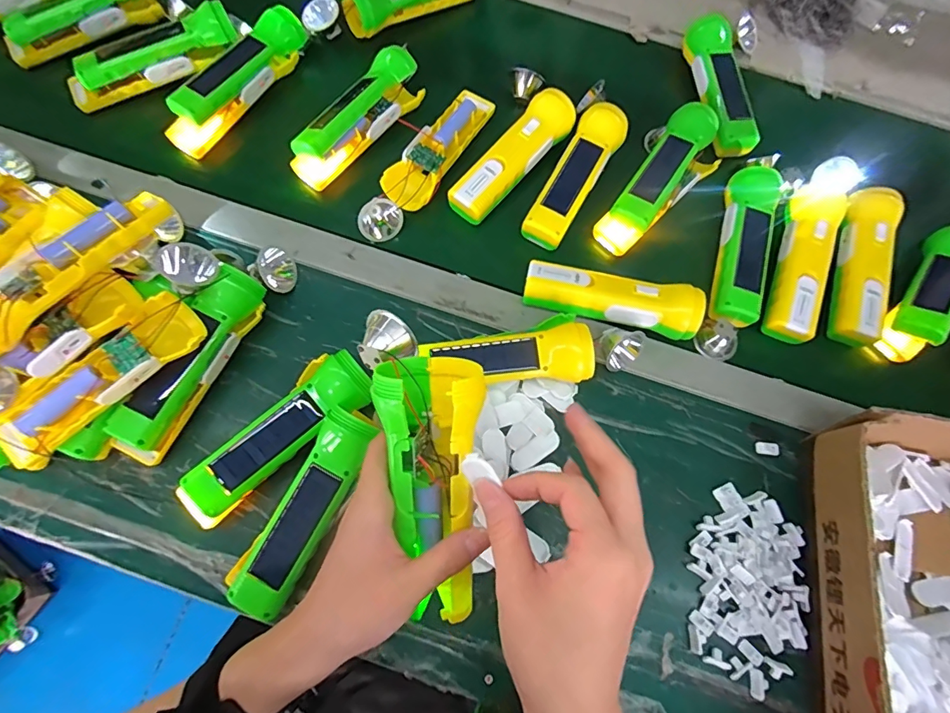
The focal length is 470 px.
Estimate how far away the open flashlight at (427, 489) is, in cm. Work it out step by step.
Opposite edges: (443, 356), (443, 619)
Actual size ≈ 16.0 cm
Apparent size = 619 − 356 = 263 px
Distance = focal length × actual size ÷ apparent size = 470 × 16.0 ÷ 263 = 28.6 cm
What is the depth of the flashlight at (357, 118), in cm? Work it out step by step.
Opposite edges: (297, 177), (415, 59)
Actual size ≈ 17.9 cm
Apparent size = √((415 − 297)² + (177 − 59)²) = 167 px
Distance = focal length × actual size ÷ apparent size = 470 × 17.9 ÷ 167 = 50.4 cm
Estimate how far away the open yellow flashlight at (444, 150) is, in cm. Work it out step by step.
Opposite edges: (476, 94), (394, 202)
Actual size ≈ 14.5 cm
Apparent size = √((476 − 394)² + (202 − 94)²) = 136 px
Distance = focal length × actual size ÷ apparent size = 470 × 14.5 ÷ 136 = 50.1 cm
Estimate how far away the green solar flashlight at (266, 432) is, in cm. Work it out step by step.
Opposite edges: (184, 508), (361, 366)
Actual size ≈ 19.0 cm
Apparent size = √((361 − 184)² + (508 − 366)²) = 227 px
Distance = focal length × actual size ÷ apparent size = 470 × 19.0 ÷ 227 = 39.3 cm
